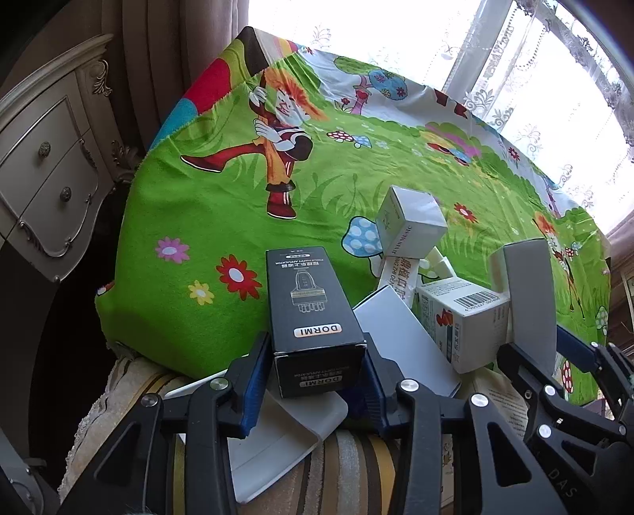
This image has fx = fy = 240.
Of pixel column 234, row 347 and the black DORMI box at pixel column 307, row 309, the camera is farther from pixel column 234, row 347.
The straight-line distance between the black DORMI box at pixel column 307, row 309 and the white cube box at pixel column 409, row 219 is 10.0 cm.
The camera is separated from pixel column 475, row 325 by 11.2 cm.
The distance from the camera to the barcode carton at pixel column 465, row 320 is 11.2 cm.
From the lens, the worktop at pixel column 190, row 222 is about 15.5 cm away.
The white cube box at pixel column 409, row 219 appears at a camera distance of 15.7 cm.
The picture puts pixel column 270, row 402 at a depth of 11.4 cm.
